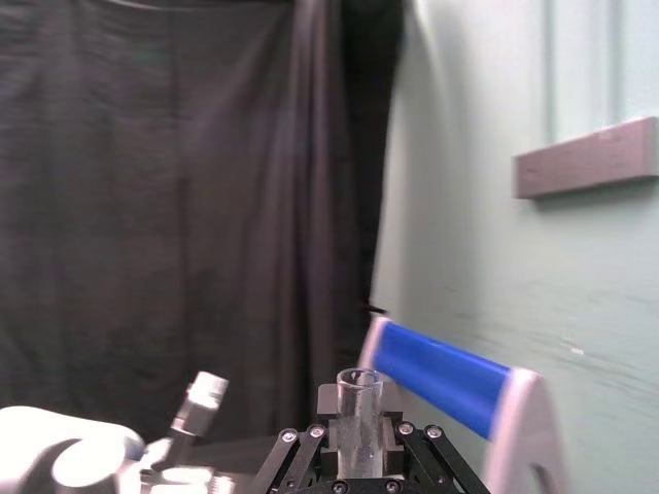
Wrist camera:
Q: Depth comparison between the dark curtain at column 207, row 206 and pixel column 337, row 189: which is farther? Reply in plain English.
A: The dark curtain at column 207, row 206 lies farther out.
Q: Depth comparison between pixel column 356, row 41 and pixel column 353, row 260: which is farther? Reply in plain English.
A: Pixel column 356, row 41 lies farther out.
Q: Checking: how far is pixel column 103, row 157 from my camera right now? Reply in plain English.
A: About 1.20 metres from the camera.
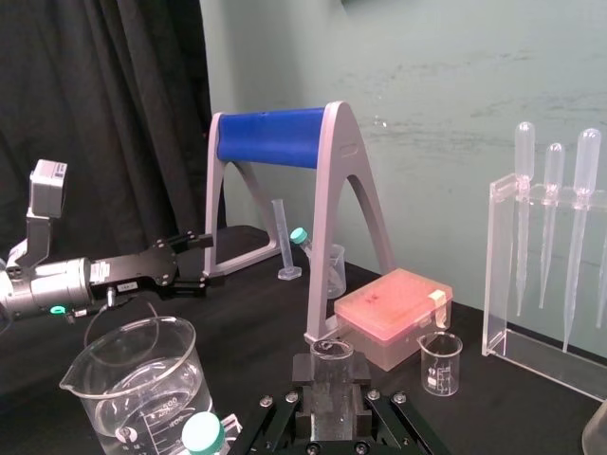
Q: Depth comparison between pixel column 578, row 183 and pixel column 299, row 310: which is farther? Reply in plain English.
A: Pixel column 299, row 310 lies farther out.
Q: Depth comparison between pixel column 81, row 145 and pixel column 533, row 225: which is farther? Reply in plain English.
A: Pixel column 81, row 145 lies farther out.
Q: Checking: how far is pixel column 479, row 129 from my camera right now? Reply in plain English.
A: About 0.66 metres from the camera.
